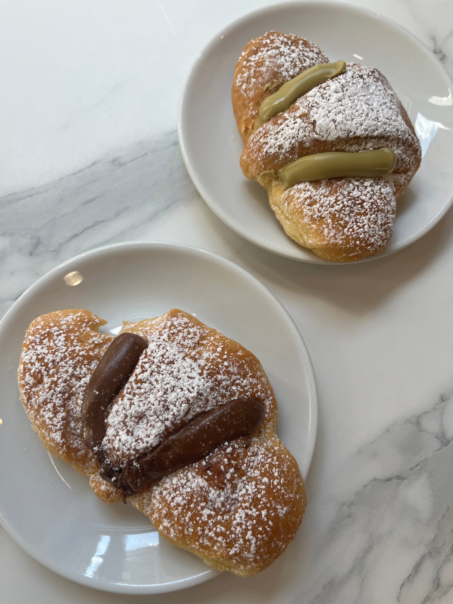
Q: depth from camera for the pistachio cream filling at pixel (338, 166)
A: 28.1 cm
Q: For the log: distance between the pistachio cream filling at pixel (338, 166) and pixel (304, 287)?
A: 6.8 cm
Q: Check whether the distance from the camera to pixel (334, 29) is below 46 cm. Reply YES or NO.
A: YES
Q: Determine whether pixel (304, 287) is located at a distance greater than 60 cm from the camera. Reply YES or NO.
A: NO
